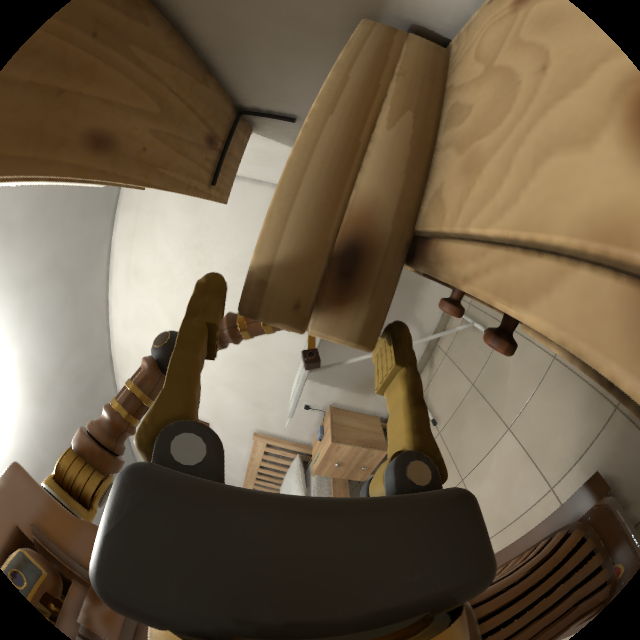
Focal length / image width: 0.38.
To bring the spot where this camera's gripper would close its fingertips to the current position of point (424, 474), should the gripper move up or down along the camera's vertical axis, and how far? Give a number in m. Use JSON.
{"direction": "down", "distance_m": 0.047}

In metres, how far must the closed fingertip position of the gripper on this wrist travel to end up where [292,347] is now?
1.475

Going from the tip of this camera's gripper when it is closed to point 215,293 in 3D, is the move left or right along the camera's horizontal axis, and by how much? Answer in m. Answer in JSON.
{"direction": "left", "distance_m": 0.041}

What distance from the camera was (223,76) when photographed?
0.702 feet

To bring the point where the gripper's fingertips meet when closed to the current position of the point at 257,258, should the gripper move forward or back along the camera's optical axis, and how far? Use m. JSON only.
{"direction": "back", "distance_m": 0.028}

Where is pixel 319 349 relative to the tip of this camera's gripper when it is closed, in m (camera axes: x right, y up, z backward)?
(0.005, -0.194, -1.457)

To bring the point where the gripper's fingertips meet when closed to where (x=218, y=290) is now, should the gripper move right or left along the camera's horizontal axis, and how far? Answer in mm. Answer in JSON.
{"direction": "left", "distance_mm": 41}

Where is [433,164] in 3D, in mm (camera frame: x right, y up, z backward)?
(59, 81, -99)

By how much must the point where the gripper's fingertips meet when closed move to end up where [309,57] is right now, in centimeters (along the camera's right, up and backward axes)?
(-0.4, 29.9, -2.6)

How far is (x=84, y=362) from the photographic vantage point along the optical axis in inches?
50.14

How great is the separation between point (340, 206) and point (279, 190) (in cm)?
2.9

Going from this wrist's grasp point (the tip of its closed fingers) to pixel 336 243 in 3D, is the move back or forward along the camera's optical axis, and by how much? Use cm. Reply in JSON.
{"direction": "back", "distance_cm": 2.8}

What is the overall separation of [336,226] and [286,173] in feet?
0.117

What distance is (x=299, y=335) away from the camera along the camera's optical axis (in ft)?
5.115

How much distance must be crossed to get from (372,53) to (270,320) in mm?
178

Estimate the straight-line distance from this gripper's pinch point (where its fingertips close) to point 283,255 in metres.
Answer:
0.041

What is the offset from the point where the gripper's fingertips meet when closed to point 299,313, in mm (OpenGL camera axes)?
(-2, 2, 23)

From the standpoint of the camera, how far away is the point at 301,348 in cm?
159.1

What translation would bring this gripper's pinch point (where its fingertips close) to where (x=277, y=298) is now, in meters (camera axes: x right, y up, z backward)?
(-0.012, 0.009, 0.024)

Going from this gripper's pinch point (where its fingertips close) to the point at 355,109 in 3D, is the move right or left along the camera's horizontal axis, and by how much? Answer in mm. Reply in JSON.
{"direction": "right", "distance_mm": 27}
